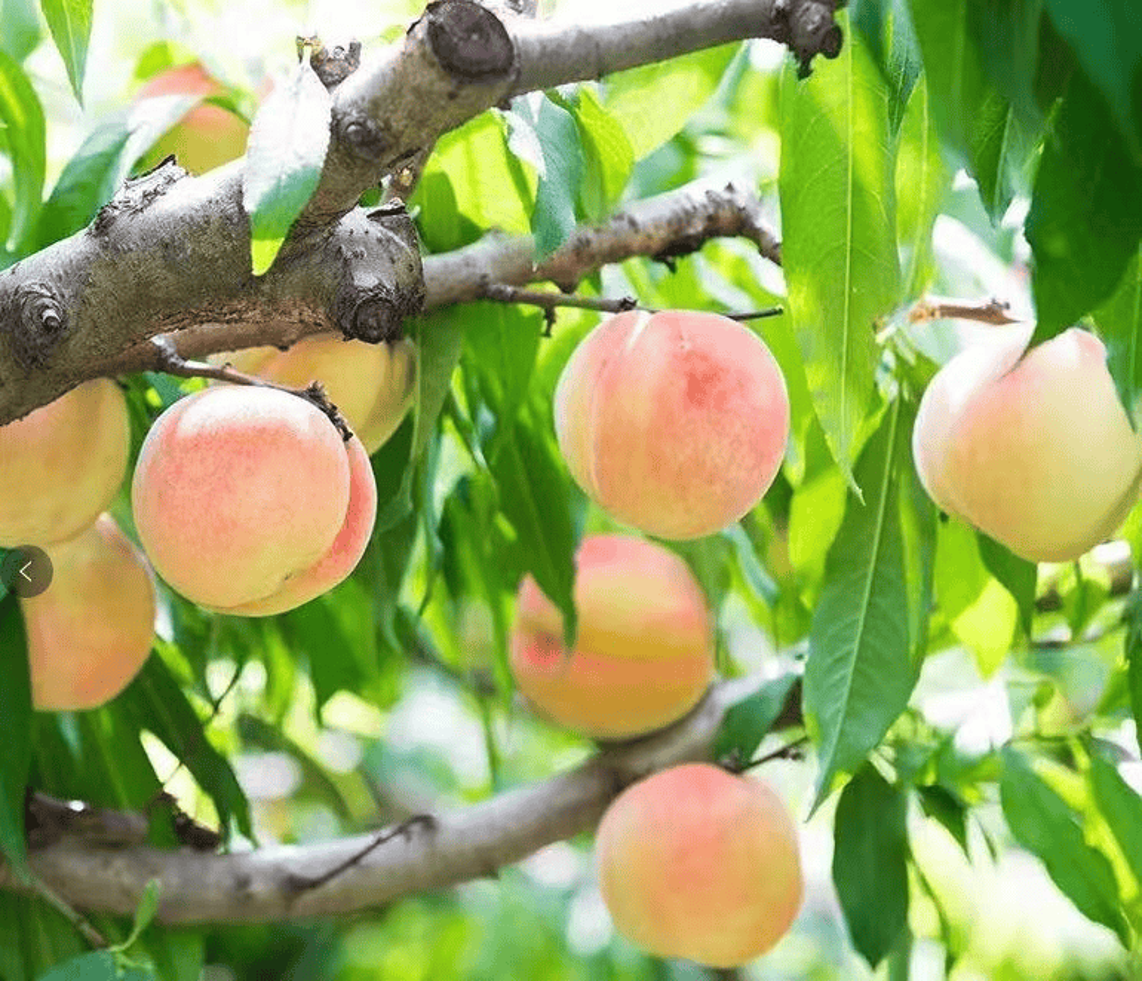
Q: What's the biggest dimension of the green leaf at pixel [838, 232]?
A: 0.137 m.
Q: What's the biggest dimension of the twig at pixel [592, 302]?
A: 0.103 m.
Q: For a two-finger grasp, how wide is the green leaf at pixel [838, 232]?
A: 0.034 m.
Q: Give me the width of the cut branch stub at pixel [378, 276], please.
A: 0.023 m.
